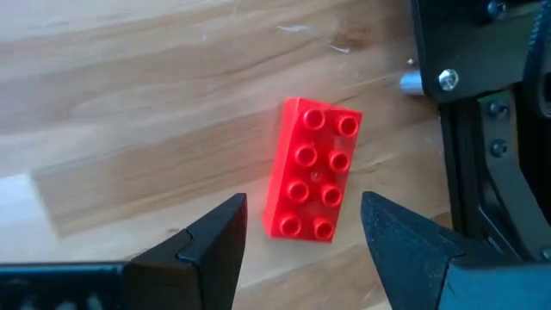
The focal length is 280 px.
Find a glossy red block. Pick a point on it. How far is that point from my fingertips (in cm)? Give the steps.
Where the fingertips would meet: at (307, 202), depth ≈ 10.9 cm
Glossy red block: at (320, 128), depth ≈ 12.6 cm
Forward = object depth - fingertip depth = 12.6 - 10.9 = 1.7 cm
Right of the fingertips ≈ 0.7 cm
Down from the fingertips ≈ -3.0 cm
Straight-line distance = sqrt(forward^2 + right^2 + down^2) = sqrt(1.7^2 + 0.7^2 + (-3.0)^2) = 3.5 cm
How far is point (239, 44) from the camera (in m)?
0.130
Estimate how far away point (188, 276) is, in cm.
5.3
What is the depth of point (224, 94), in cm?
13.2
